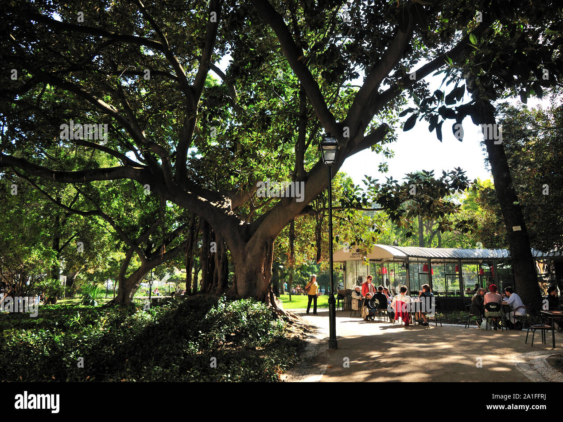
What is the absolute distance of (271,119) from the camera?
39.3 ft

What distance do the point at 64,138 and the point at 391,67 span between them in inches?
390

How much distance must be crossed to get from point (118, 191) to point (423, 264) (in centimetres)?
1816

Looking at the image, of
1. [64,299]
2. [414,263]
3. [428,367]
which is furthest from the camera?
[64,299]

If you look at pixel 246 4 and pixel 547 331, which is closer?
pixel 246 4

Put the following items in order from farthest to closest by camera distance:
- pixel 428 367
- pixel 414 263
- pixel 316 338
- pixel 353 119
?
pixel 414 263 → pixel 316 338 → pixel 353 119 → pixel 428 367

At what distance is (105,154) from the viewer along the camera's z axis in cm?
2647

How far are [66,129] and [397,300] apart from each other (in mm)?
12678

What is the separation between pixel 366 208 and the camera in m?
12.6

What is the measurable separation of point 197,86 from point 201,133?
4.79 m

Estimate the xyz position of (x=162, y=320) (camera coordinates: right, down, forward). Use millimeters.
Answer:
(-2565, 2365, 8258)

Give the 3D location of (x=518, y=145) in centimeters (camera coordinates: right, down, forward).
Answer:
(1044, -286, 1686)

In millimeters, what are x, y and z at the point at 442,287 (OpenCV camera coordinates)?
(9503, 4504, 22637)

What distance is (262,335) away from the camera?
895 cm

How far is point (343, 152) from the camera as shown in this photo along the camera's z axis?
8832mm

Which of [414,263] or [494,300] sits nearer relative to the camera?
[494,300]

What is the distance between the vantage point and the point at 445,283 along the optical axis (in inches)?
883

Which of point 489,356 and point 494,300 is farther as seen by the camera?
point 494,300

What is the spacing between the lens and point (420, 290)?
21.8 metres

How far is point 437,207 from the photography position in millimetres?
11232

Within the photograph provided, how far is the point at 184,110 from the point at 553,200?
1252 centimetres

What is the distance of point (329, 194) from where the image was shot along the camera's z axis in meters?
9.22

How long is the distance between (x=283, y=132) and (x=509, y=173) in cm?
977
